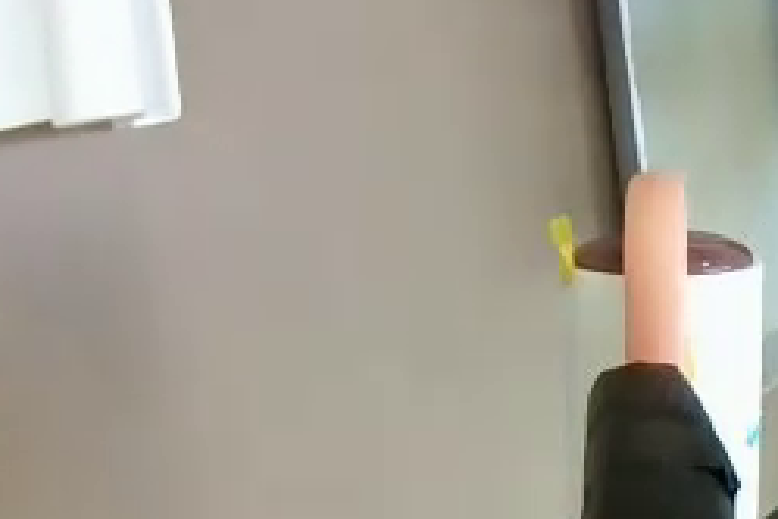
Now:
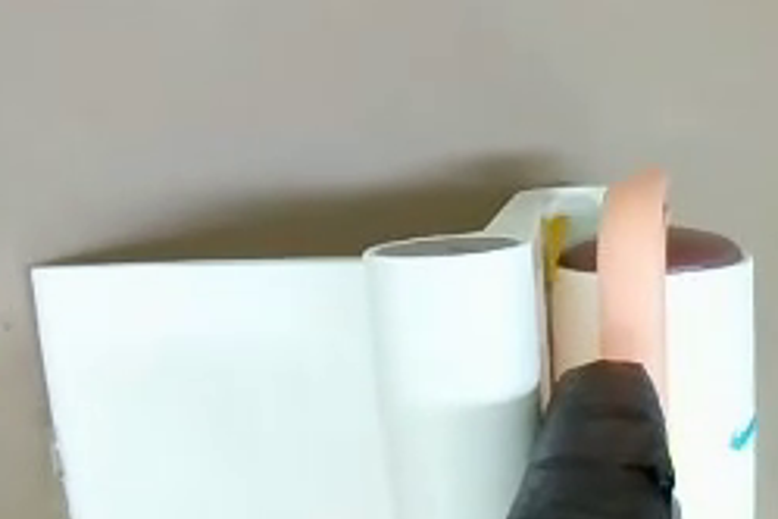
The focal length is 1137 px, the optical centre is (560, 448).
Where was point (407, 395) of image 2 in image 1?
out of view
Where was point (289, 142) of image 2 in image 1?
out of view
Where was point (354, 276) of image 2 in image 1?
out of view
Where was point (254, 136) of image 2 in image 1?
out of view
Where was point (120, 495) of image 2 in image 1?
out of view
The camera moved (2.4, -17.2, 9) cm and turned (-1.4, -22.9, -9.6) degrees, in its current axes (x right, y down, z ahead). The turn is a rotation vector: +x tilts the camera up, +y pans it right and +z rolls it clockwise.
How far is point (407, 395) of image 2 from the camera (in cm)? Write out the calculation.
Same point in image 1: out of view, so can't triangulate
Depth by eye ≈ 16.8 cm
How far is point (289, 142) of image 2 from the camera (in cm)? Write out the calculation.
Same point in image 1: out of view, so can't triangulate
Depth by eye ≈ 23.6 cm
